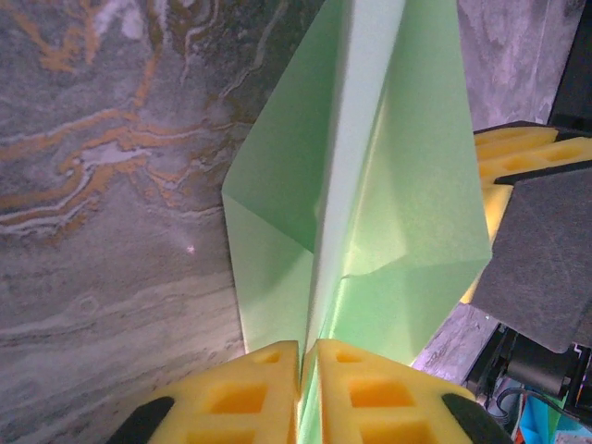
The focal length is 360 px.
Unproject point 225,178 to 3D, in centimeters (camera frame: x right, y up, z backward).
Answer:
(-1.7, 1.0, -8.1)

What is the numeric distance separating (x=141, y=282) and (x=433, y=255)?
6.5cm

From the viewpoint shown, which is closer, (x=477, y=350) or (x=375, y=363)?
(x=375, y=363)

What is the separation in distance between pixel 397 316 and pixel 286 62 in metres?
0.07

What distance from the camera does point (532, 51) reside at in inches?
9.20

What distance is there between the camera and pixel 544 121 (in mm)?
311

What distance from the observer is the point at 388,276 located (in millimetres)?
92

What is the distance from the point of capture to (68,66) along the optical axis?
2.15 inches

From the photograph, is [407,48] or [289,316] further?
[289,316]

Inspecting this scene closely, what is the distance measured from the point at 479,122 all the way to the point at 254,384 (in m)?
0.18

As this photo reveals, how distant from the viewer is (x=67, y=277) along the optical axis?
62 millimetres

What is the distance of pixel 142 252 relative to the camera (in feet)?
0.23

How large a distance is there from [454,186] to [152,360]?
76 mm

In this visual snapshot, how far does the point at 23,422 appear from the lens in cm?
6.2

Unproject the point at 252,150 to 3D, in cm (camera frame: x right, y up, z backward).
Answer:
(-1.1, 1.6, -8.3)

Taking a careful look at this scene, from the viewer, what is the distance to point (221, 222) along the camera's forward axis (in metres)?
0.08

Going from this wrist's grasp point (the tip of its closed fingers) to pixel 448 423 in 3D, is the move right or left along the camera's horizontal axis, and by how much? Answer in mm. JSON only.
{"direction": "right", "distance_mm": 21}

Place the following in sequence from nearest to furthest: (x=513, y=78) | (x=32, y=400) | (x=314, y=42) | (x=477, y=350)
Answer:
1. (x=32, y=400)
2. (x=314, y=42)
3. (x=513, y=78)
4. (x=477, y=350)

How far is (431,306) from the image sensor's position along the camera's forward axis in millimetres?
91

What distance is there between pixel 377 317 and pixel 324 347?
21 millimetres

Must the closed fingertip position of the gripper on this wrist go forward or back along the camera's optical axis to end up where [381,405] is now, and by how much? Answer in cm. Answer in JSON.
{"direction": "back", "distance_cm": 2.2}

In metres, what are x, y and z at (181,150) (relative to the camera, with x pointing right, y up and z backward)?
(-0.024, 0.014, -0.072)

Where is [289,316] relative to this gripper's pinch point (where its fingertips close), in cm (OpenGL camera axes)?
(-0.4, 1.0, -0.2)

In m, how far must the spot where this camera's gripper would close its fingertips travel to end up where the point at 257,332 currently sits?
0.01

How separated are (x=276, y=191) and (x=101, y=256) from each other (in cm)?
3.9

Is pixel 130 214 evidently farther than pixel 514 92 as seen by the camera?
No

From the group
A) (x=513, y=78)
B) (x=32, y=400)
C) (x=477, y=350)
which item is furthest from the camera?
(x=477, y=350)
